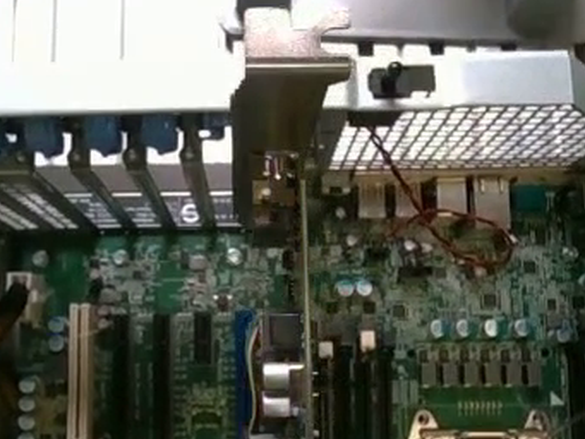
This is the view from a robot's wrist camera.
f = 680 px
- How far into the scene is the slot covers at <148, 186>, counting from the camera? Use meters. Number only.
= 0.265
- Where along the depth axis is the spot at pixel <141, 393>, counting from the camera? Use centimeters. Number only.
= 32.6
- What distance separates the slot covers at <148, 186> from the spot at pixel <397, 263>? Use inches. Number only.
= 5.6
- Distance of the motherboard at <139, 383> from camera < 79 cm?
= Yes
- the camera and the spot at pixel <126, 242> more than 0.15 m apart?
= Yes
